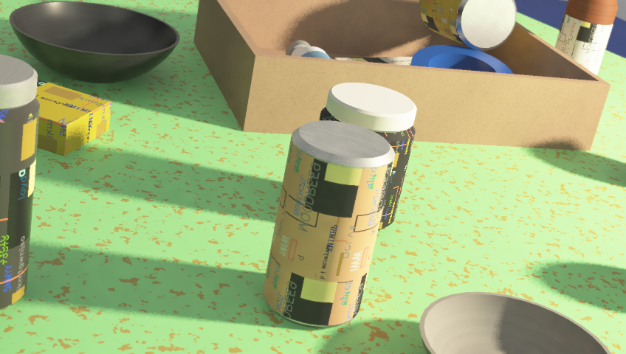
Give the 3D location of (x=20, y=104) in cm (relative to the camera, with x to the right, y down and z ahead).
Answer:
(-16.0, -4.0, 54.5)

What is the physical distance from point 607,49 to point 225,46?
3.896m

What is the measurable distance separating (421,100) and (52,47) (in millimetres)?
353

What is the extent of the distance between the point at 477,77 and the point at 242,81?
23.1cm

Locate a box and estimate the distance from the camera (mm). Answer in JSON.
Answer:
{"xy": [69, 118], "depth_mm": 812}

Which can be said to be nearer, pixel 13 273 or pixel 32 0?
pixel 13 273

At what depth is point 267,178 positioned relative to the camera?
84.2cm

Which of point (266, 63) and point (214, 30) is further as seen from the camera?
point (214, 30)

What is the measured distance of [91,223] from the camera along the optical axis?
71.8cm

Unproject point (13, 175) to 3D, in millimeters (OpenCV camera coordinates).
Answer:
(-168, -1, 558)

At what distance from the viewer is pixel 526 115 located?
3.314 ft

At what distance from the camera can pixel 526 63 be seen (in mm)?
1164

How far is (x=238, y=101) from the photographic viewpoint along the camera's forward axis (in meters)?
0.950

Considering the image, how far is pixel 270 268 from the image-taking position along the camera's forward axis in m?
0.647

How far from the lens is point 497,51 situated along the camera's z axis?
1230 mm

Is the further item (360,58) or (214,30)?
(360,58)

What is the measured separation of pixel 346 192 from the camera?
600 mm

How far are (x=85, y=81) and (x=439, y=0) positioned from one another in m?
0.414
